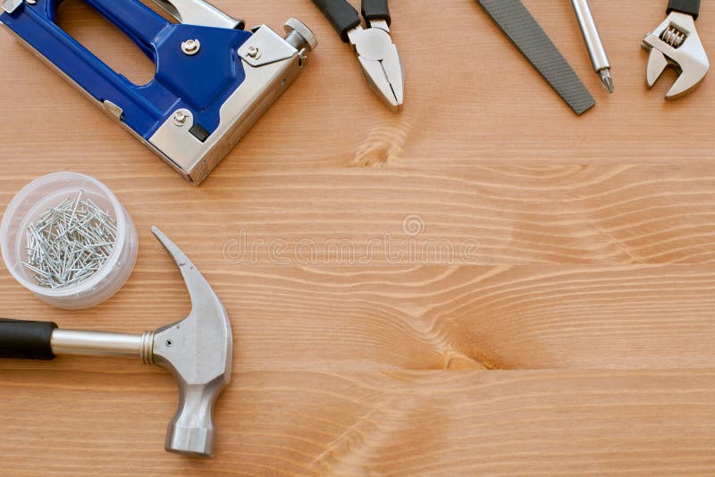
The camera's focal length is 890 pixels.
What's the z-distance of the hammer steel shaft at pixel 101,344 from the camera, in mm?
460 millimetres

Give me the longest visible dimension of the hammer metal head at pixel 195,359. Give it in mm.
109 millimetres

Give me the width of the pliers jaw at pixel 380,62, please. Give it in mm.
23 millimetres

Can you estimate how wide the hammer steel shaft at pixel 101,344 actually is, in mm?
13 millimetres

